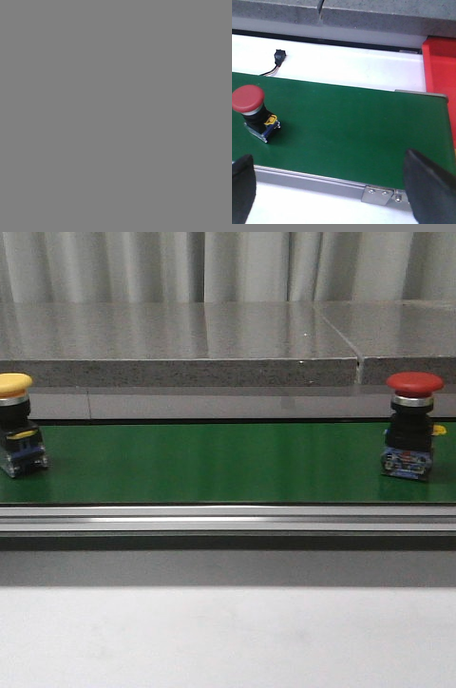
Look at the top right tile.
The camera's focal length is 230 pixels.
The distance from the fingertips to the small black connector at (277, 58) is 16 in.
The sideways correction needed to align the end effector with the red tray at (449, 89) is 9 in to the right.
